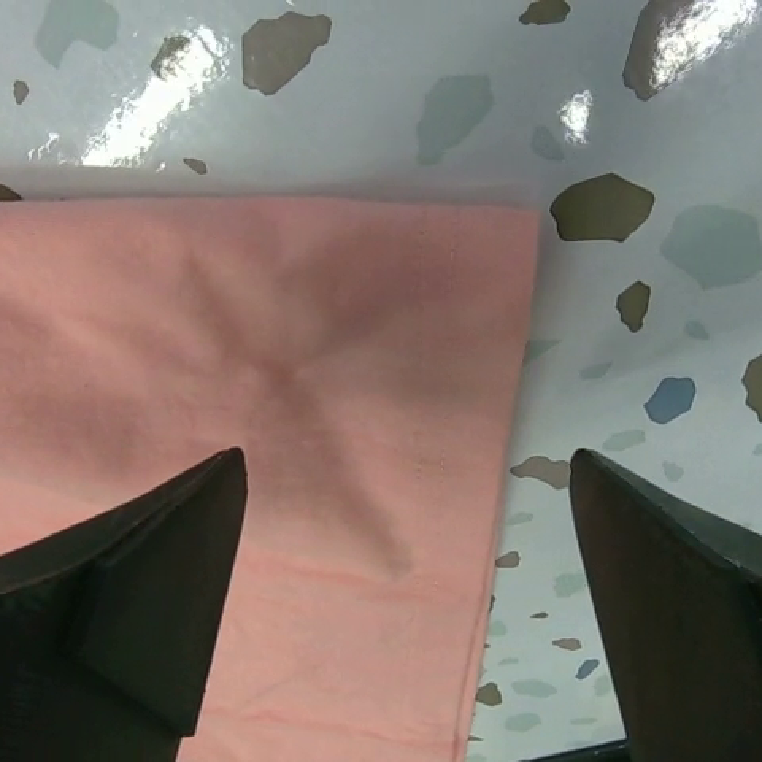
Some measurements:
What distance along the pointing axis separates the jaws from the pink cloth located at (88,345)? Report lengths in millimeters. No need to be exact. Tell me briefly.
The pink cloth located at (88,345) is 37 millimetres ahead.
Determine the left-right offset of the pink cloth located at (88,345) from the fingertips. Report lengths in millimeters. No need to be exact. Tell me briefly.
Roughly 88 millimetres to the left for the pink cloth located at (88,345).
